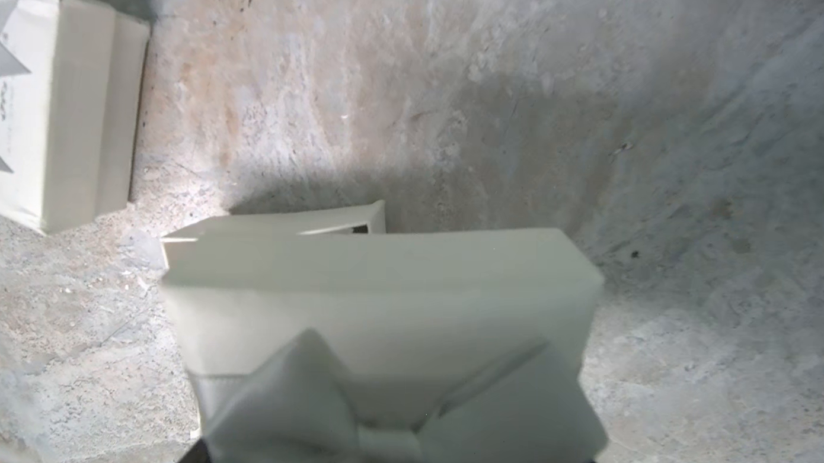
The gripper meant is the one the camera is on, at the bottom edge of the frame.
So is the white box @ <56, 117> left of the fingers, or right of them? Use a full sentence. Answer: Relative to my fingers, the white box @ <56, 117> is on my left.
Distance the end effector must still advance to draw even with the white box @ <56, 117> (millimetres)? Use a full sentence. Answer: In the gripper's forward direction, the gap from the tips to the white box @ <56, 117> measures 65 mm.
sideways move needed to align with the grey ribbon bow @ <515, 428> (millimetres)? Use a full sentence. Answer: In the left-right direction, the grey ribbon bow @ <515, 428> is displaced from the claw by 22 mm to the right.
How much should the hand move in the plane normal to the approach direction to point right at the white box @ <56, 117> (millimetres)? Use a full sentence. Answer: In the tool frame, pointing the fingers straight at the white box @ <56, 117> calls for a shift of 105 mm to the left and 56 mm up.
